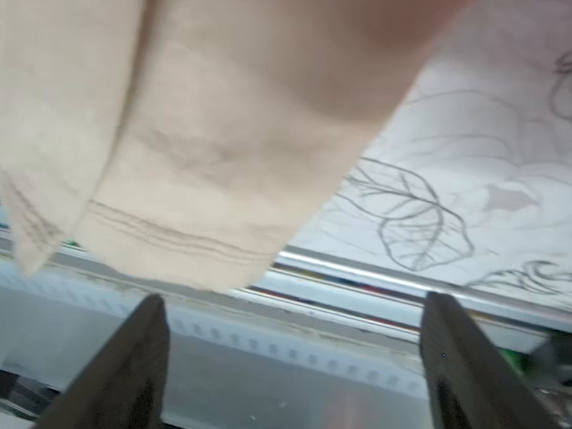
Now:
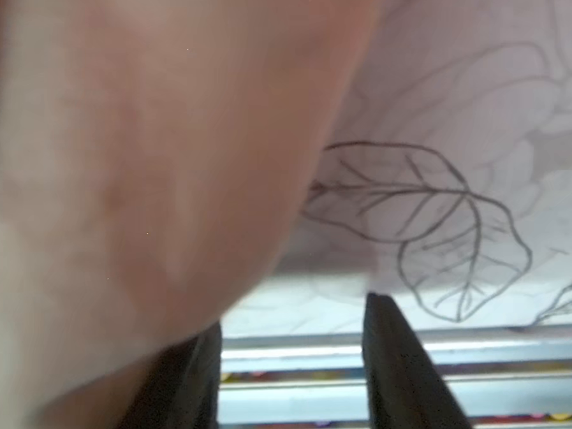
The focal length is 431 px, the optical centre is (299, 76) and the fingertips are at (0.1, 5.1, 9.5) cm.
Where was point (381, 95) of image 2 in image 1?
[393, 139]
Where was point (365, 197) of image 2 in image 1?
[367, 188]
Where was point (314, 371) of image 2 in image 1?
[305, 270]
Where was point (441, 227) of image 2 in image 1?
[414, 218]
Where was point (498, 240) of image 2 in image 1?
[452, 235]
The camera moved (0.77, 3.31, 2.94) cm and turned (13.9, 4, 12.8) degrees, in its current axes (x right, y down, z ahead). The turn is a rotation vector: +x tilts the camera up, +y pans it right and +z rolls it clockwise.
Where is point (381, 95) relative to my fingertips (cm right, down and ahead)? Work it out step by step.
Same point in image 1: (393, 139)
Lens distortion: small
Without the rotation = (393, 139) rotated by (-13.9, -4, -12.8) degrees = (391, 228)
Parallax in y = 228 - 95 = 133 px
Pixels from centre = 228 - 76 = 152 px
Depth = (focal length × move down - pixels from centre × move ahead) / parallax = (431 × 3.31 - 152 × 2.94) / 133 = (1426.61 - 446.88) / 133 = 979.73 / 133 = 7.4 cm
Right of the camera = (x - centre x) × depth / focal length = (381 - 299) × 7.4 / 431 = 1.4 cm
Down from the camera = (y - centre y) × depth / focal length = (95 - 76) × 7.4 / 431 = 0.3 cm
From the fingertips = (right, down, depth) - fingertips = (1.4, 0.3, 7.4) - (0.1, 5.1, 9.5) = (1.3, -4.8, -2.1) cm
If I closed now, would that point be between the fingertips? no
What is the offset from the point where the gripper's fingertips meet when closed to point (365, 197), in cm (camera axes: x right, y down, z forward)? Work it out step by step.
Same point in image 1: (367, 188)
Lens distortion: small
Without the rotation = (367, 188) rotated by (-13.9, -4, -12.8) degrees = (379, 290)
Parallax in y = 290 - 197 = 93 px
Pixels from centre = 290 - 76 = 214 px
Depth = (focal length × move down - pixels from centre × move ahead) / parallax = (431 × 3.31 - 214 × 2.94) / 93 = (1426.61 - 629.16) / 93 = 797.45 / 93 = 8.6 cm
Right of the camera = (x - centre x) × depth / focal length = (365 - 299) × 8.6 / 431 = 1.3 cm
Down from the camera = (y - centre y) × depth / focal length = (197 - 76) × 8.6 / 431 = 2.4 cm
From the fingertips = (right, down, depth) - fingertips = (1.3, 2.4, 8.6) - (0.1, 5.1, 9.5) = (1.2, -2.7, -0.9) cm
If I closed now, would that point be between the fingertips? no
